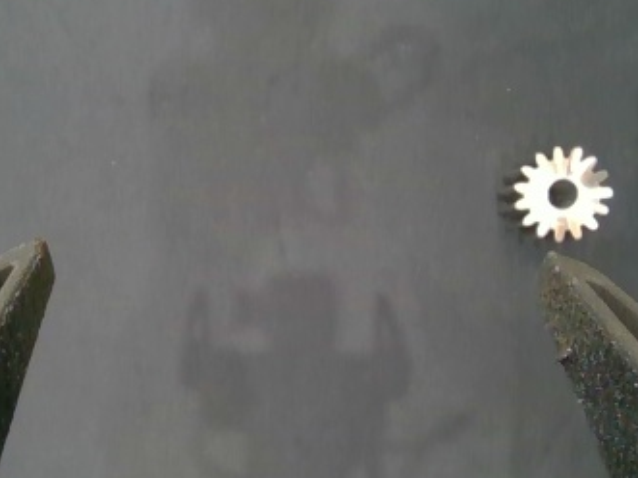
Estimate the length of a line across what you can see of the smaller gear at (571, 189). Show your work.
Actual size: about 4.7 cm
Endpoints: (523, 216), (602, 172)
Size in the image = sqrt((602 - 523)^2 + (216 - 172)^2) = 90 px
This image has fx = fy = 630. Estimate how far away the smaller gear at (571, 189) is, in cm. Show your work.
Distance from the camera = focal length * actual size / size in the image = 630 * 4.7 / 90 = 32.9 cm
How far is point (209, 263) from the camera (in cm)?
38.2
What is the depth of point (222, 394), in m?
0.386
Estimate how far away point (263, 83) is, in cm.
37.3
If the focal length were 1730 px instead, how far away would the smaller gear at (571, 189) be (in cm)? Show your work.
Distance from the camera = focal length * actual size / size in the image = 1730 * 4.7 / 90 = 90.3 cm
